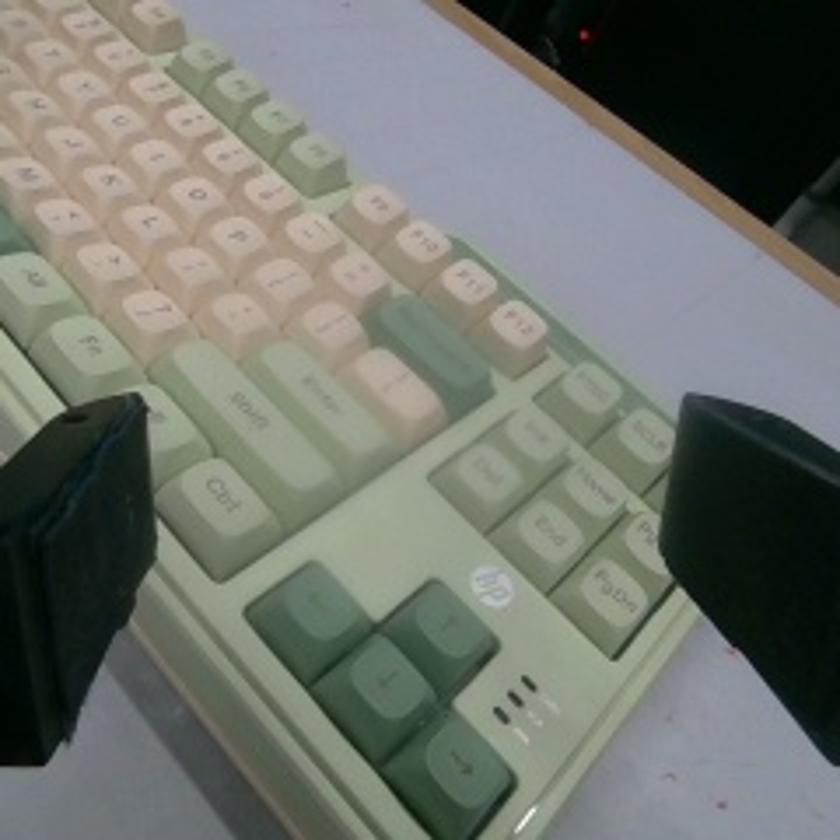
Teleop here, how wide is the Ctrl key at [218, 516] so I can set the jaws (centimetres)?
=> Around 2.2 centimetres, I'd say.
